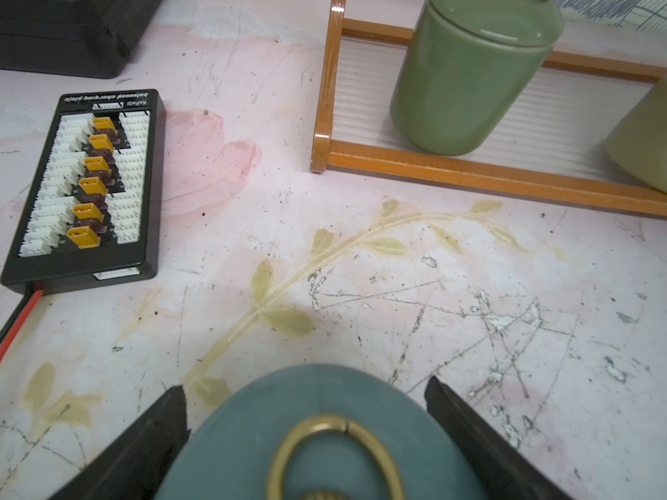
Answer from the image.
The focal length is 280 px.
[request] If the image centre were the origin and the x-axis pointed left, would the sage green canister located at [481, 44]'s x value be positive or negative?
[reply] negative
[request] To tap the sage green canister on the edge nearest to the gripper, which edge should the gripper aim for, left or right as seen by the camera?
[reply] left
[request] If you stood in front of the camera, facing it, which way, right or left, would you turn your head to look straight at the black case located at [64, 37]?
[reply] right
